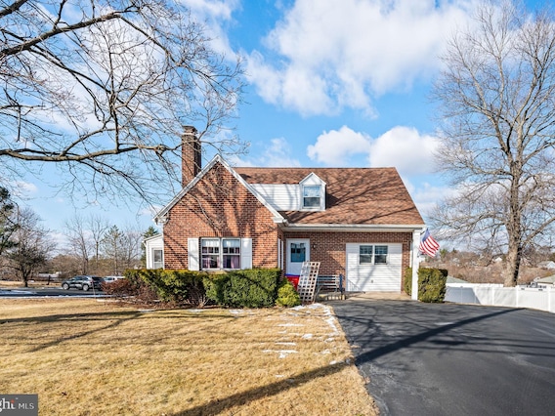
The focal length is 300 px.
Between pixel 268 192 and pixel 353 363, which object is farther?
pixel 268 192

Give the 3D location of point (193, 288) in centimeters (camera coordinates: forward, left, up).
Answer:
(1087, 302, -292)

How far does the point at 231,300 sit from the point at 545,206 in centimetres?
1704

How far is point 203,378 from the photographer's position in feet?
14.6

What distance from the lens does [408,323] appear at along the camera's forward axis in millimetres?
8001

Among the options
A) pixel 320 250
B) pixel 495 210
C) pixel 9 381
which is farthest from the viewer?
pixel 495 210

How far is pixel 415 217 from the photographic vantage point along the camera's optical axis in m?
13.8

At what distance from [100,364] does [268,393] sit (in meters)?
3.08

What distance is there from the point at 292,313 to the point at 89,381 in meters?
5.92

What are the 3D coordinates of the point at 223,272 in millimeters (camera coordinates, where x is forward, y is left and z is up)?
(11865, 2140, -2570)

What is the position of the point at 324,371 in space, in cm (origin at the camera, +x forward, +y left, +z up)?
(466, -74, -256)

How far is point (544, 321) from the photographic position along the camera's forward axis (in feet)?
28.9

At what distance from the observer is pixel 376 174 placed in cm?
1818

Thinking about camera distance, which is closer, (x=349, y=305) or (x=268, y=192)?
(x=349, y=305)

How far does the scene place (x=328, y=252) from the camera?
47.4 ft

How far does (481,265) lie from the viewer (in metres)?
19.0

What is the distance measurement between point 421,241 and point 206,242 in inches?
362

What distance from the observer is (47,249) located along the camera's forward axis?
3767 cm

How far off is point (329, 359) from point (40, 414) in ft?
13.2

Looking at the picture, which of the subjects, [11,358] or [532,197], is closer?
[11,358]

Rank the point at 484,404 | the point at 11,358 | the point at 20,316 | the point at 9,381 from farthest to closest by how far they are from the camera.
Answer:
the point at 20,316 → the point at 11,358 → the point at 9,381 → the point at 484,404

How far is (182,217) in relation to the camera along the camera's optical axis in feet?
40.4

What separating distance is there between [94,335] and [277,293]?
5.60 m
